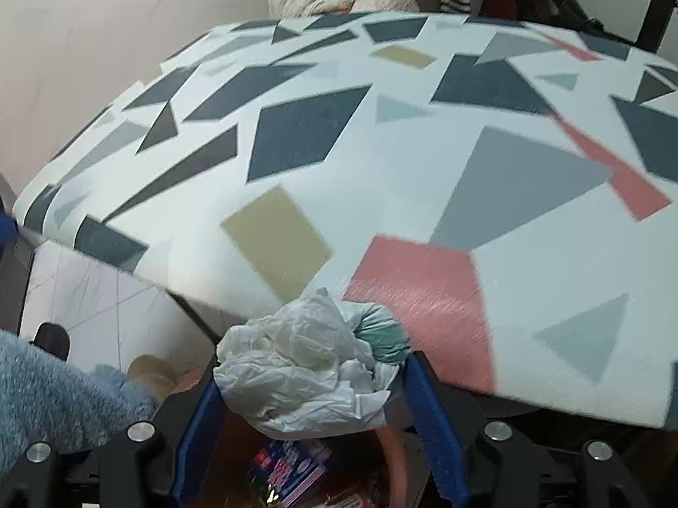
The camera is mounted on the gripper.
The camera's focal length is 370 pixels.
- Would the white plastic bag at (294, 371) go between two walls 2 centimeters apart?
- nope
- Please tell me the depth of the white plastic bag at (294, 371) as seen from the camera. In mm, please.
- roughly 101 millimeters
